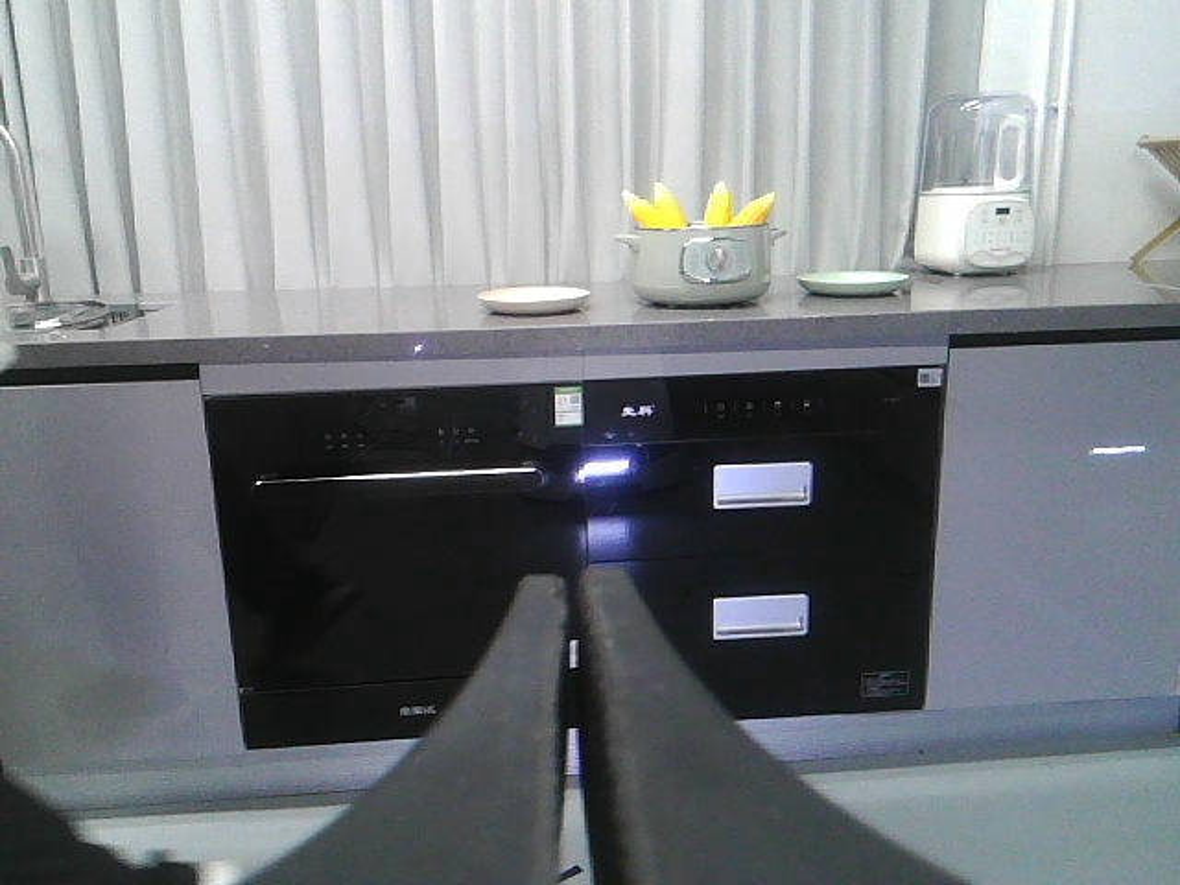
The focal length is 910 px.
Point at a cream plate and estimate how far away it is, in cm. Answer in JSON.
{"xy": [519, 299], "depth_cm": 163.0}
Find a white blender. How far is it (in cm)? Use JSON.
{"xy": [978, 225], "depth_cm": 186.2}
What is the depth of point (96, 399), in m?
1.379
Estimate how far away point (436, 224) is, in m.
2.016
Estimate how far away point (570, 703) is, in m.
0.108
